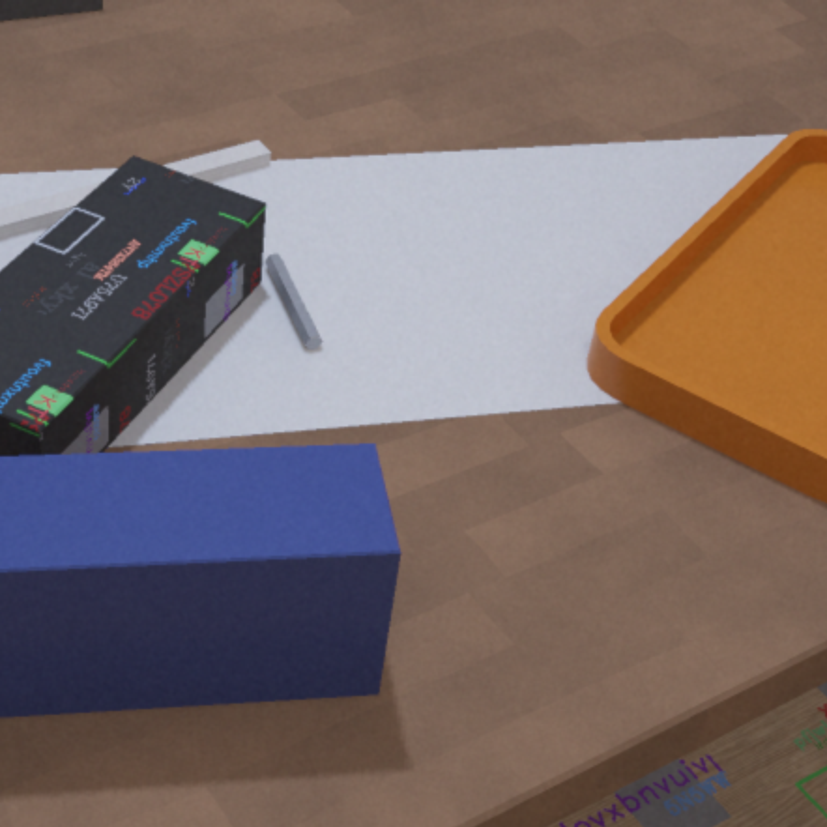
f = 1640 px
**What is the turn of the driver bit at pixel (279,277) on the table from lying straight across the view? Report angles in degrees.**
around 70°

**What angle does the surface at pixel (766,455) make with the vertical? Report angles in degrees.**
around 0°

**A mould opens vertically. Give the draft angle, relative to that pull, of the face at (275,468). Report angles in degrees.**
around 90°

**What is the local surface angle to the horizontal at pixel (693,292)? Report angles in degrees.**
around 0°

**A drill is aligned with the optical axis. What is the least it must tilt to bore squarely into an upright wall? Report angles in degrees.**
around 41°

